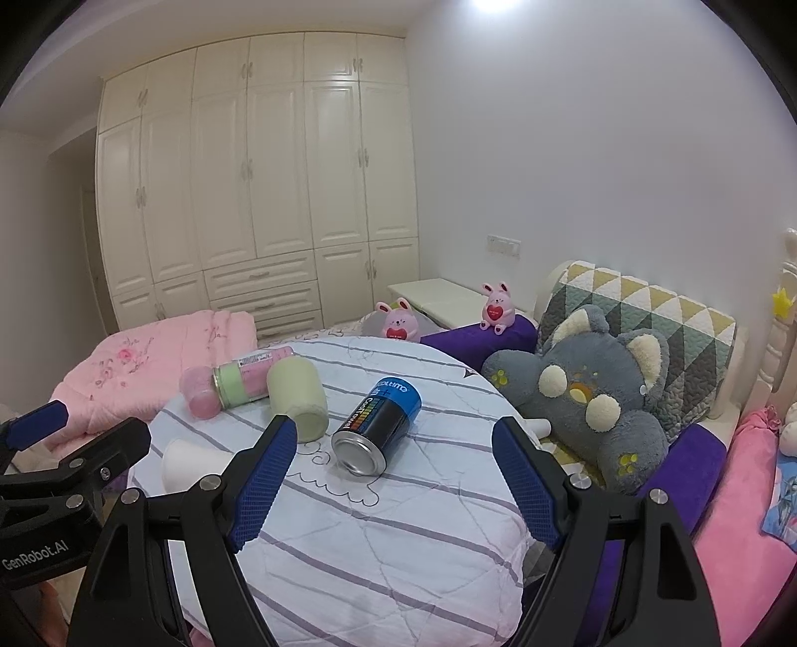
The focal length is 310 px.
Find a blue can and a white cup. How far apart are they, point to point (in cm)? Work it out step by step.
Blue can: at (376, 426), depth ≈ 30.3 cm
White cup: at (187, 461), depth ≈ 23.4 cm
Gap in the image plane ≈ 18.7 cm
Depth gap = 30.3 − 23.4 = 6.9 cm
Total distance = √(gap in the image plane² + depth gap²) = √(18.7² + 6.9²) = 19.9 cm
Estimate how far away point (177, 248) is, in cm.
161.2
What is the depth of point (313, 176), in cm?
180.6
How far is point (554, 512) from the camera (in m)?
0.064
